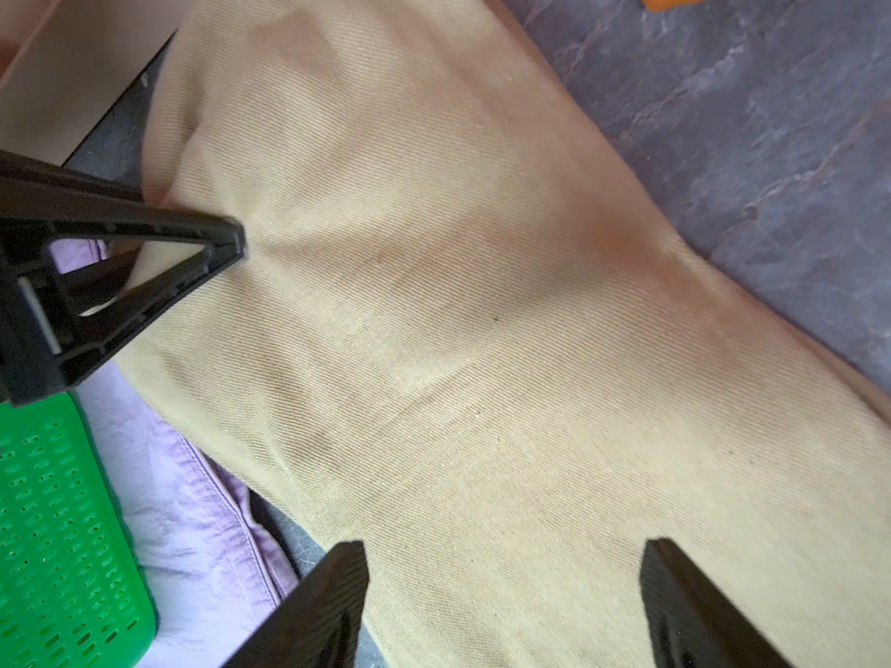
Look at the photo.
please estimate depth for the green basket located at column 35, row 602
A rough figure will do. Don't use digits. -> Twenty-three centimetres.
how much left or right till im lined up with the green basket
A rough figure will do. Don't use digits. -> Left: twenty-six centimetres.
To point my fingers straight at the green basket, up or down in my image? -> Down.
